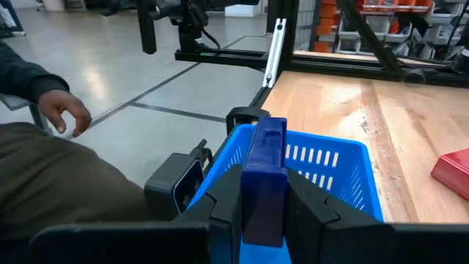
The blue block seen at column 264, row 182: how wide (centimeters)? Answer in JSON.
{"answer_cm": 1.6}
How far is the blue block seen at column 264, row 182 away from the red charger block seen at column 450, row 171 (centimeters)? Answer in JSON.
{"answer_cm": 24.3}
Range to the red charger block seen at column 450, row 171 (centimeters)? Answer in JSON.
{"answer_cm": 22.6}
I want to know how far the blue block seen at column 264, row 182 is from the camera. (Unit: centimeters) Answer in JSON.
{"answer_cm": 8.4}
